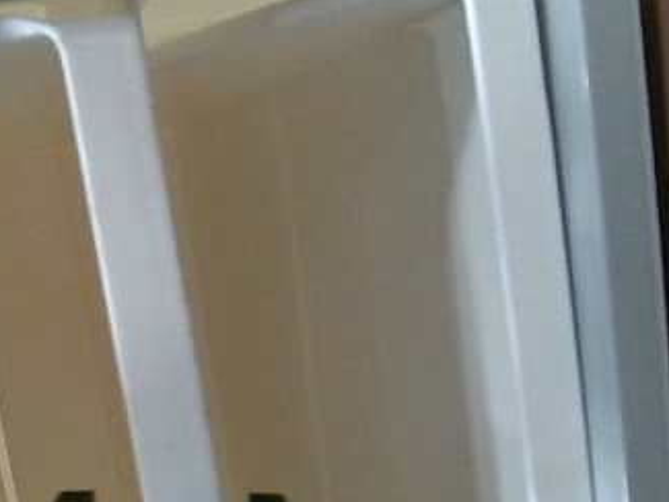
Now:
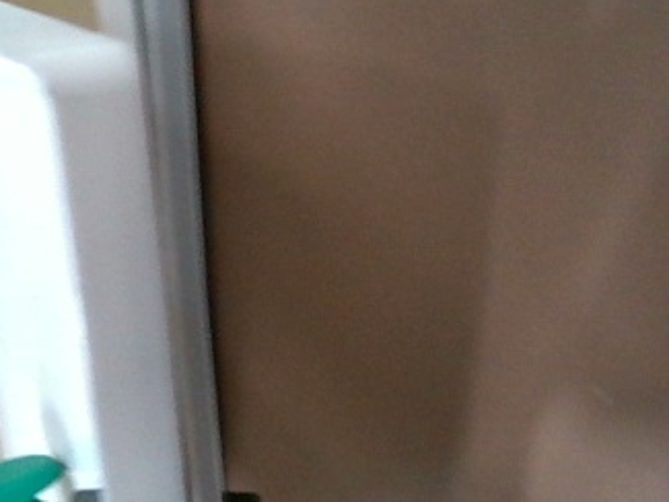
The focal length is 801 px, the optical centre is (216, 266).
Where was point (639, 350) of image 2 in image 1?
out of view
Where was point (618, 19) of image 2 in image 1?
out of view
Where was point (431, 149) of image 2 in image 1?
out of view
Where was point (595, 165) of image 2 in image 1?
out of view
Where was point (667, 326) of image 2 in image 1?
out of view
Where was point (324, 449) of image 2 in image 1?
out of view
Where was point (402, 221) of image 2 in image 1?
out of view
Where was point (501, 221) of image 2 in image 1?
out of view
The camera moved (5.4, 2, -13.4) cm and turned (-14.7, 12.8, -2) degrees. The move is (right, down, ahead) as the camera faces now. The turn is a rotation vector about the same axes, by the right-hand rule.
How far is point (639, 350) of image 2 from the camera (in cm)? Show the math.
In image 1: out of view, so can't triangulate
Estimated depth: about 13.3 cm
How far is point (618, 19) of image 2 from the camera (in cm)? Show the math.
In image 1: out of view, so can't triangulate
Estimated depth: about 12.4 cm
